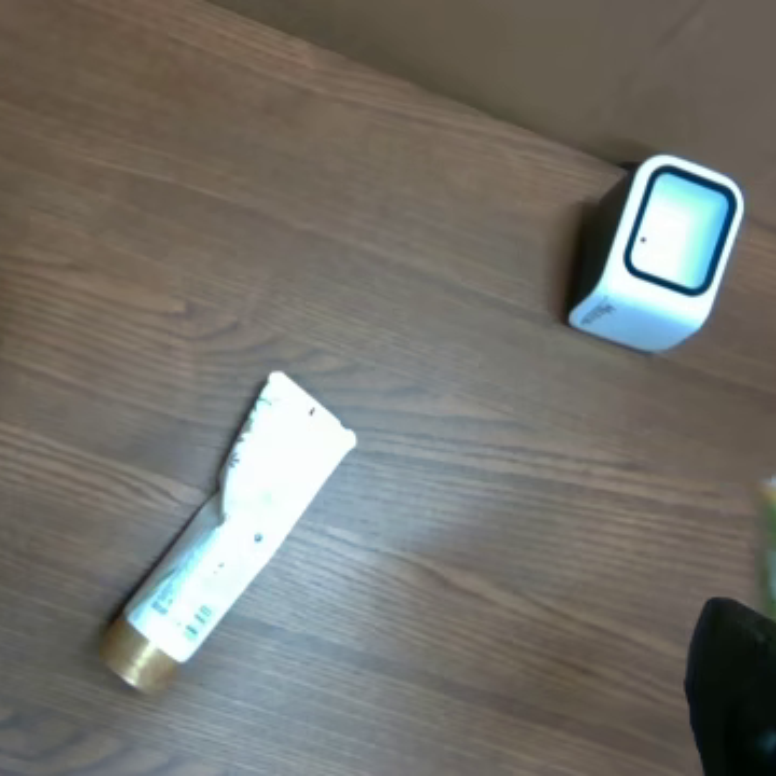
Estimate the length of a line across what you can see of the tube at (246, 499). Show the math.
True size ≈ 20.8 cm
Endpoints: (118, 673), (318, 402)
Apparent size = √((318 − 118)² + (673 − 402)²) = 337 px
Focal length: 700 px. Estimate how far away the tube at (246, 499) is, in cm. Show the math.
Depth = focal length × true size / apparent size = 700 × 20.8 / 337 = 43.2 cm
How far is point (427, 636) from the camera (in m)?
0.479
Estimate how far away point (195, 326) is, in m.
0.499
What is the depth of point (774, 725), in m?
0.071
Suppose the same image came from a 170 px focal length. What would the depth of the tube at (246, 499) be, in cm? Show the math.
Depth = focal length × true size / apparent size = 170 × 20.8 / 337 = 10.5 cm
